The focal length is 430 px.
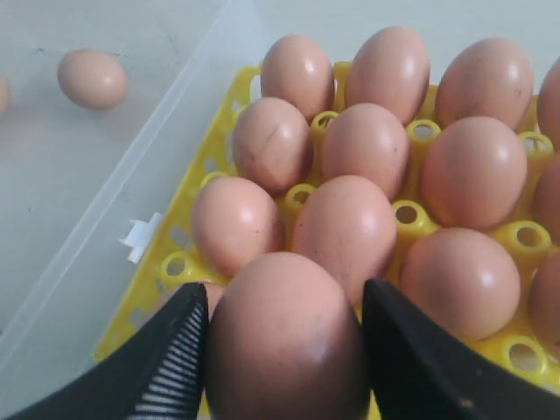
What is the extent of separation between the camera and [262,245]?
0.187 metres

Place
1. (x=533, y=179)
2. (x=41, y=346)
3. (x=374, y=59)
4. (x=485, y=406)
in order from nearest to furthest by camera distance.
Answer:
(x=485, y=406), (x=533, y=179), (x=374, y=59), (x=41, y=346)

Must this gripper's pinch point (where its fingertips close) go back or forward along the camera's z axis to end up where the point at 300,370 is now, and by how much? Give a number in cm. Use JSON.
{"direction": "back", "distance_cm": 2.6}

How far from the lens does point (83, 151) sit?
1.056 ft

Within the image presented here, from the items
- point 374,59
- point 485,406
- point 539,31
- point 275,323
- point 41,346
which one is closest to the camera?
point 485,406

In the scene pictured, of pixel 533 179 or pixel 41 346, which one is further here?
pixel 41 346

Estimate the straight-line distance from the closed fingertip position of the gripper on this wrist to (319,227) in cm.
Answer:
5.5

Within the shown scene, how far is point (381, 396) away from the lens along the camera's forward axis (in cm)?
10.4

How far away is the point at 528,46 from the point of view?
11.43 inches

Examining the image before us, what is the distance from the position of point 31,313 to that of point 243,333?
0.700 ft

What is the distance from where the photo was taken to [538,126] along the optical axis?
208 millimetres

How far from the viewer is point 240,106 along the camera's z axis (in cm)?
26.7

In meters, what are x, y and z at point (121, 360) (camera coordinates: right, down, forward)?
(-0.029, 0.031, 0.080)

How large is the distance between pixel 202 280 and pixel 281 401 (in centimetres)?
11.0

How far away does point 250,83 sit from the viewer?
27.1 cm

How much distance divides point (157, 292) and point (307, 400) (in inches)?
5.08

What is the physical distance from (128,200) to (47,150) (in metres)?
0.094

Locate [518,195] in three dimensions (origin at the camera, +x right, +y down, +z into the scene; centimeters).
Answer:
(9.8, 0.1, 17.8)

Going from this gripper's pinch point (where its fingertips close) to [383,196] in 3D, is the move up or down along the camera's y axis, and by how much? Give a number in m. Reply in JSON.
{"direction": "up", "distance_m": 0.032}

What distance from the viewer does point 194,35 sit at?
37.1 centimetres

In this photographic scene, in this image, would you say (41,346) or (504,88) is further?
(41,346)

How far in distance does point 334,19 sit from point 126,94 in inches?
6.95

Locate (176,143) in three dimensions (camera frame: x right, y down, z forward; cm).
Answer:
(-7.3, -3.5, 30.7)

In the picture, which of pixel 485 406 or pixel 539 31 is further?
pixel 539 31

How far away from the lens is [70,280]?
0.264 metres

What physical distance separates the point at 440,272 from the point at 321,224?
46 mm

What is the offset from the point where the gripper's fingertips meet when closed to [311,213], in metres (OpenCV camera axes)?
(0.012, -0.025, 0.052)
